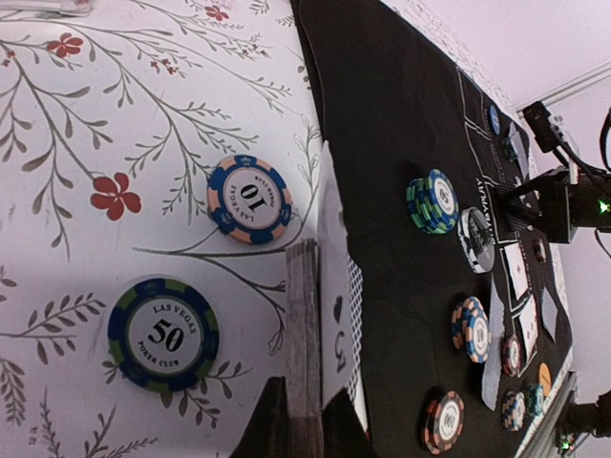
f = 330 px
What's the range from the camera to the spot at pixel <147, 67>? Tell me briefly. About 12.4 centimetres.
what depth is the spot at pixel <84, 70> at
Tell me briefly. Maybe 10.4 centimetres.
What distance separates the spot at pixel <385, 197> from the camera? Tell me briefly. 19.7 centimetres from the camera.
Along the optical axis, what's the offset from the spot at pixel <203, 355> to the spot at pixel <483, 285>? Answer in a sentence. The spot at pixel <483, 285> sits 15.1 centimetres further back.
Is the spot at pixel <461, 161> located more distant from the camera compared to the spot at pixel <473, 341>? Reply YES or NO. YES
